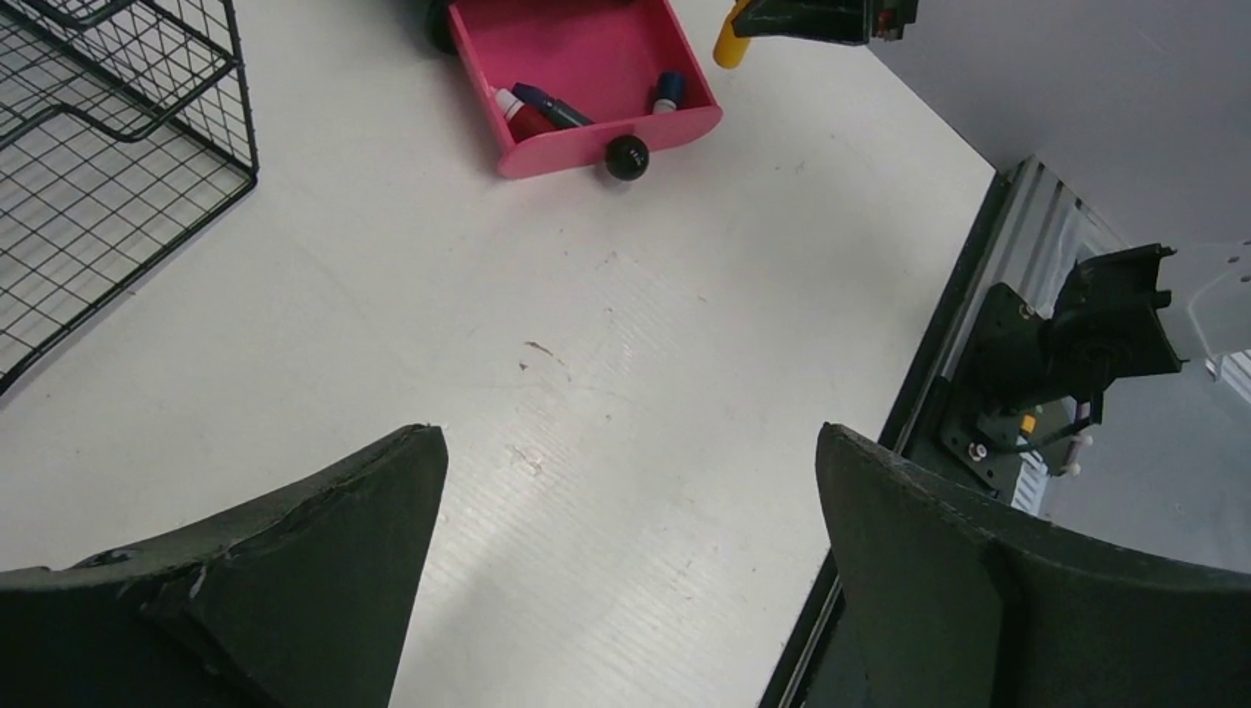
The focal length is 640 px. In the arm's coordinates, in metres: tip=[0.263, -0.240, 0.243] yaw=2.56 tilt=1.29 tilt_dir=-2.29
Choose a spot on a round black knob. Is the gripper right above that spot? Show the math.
Round black knob: at (627, 155)
Where the gripper would land: (447, 539)
Gap right in the picture ~ 0.083 m
Gap up in the picture ~ 0.251 m
Picture right, in the arm's axes = (cos(yaw), sin(yaw)) = (cos(2.56), sin(2.56)) = (-0.836, 0.549)
Picture up, in the arm's axes = (-sin(yaw), cos(yaw)) = (-0.549, -0.836)
Move = gap right * picture right + gap up * picture up = 0.083 * (-0.836, 0.549) + 0.251 * (-0.549, -0.836) = (-0.207, -0.164) m
Target = tip + move = (0.263, -0.240) + (-0.207, -0.164) = (0.056, -0.404) m
Distance to move = sqrt((-0.207)**2 + (-0.164)**2) = 0.264 m
Lined up (within 0.02 m)? 0.264 >= 0.02, so no
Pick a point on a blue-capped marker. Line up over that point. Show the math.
Blue-capped marker: at (670, 87)
Where the gripper would land: (447, 539)
Gap right in the picture ~ 0.117 m
Gap up in the picture ~ 0.326 m
Picture right, in the arm's axes = (cos(yaw), sin(yaw)) = (cos(2.56), sin(2.56)) = (-0.836, 0.549)
Picture up, in the arm's axes = (-sin(yaw), cos(yaw)) = (-0.549, -0.836)
Move = gap right * picture right + gap up * picture up = 0.117 * (-0.836, 0.549) + 0.326 * (-0.549, -0.836) = (-0.277, -0.208) m
Target = tip + move = (0.263, -0.240) + (-0.277, -0.208) = (-0.014, -0.448) m
Distance to move = sqrt((-0.277)**2 + (-0.208)**2) = 0.346 m
Lined up before moving (within 0.02 m)? 0.346 >= 0.02, so no
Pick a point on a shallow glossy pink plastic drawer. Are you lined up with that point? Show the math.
Shallow glossy pink plastic drawer: at (584, 47)
Where the gripper would land: (447, 539)
Gap right in the picture ~ 0.056 m
Gap up in the picture ~ 0.356 m
Picture right, in the arm's axes = (cos(yaw), sin(yaw)) = (cos(2.56), sin(2.56)) = (-0.836, 0.549)
Picture up, in the arm's axes = (-sin(yaw), cos(yaw)) = (-0.549, -0.836)
Move = gap right * picture right + gap up * picture up = 0.056 * (-0.836, 0.549) + 0.356 * (-0.549, -0.836) = (-0.242, -0.267) m
Target = tip + move = (0.263, -0.240) + (-0.242, -0.267) = (0.021, -0.507) m
Distance to move = sqrt((-0.242)**2 + (-0.267)**2) = 0.360 m
Lined up (within 0.02 m)? 0.360 >= 0.02, so no
